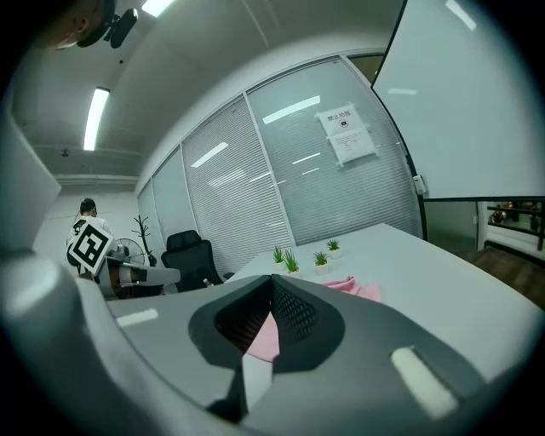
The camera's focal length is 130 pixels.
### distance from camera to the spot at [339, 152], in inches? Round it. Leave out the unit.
34

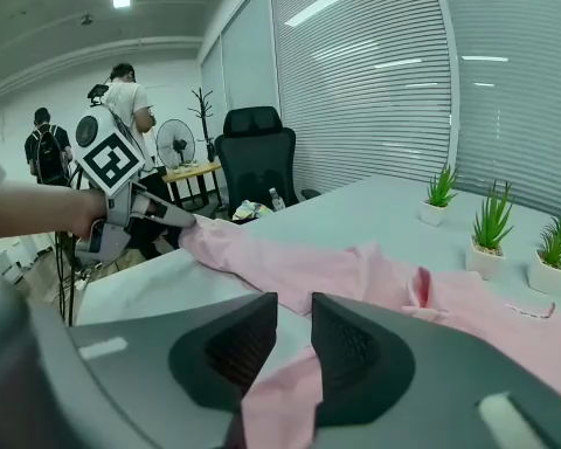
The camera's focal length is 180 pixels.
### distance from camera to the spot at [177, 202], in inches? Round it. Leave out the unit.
78

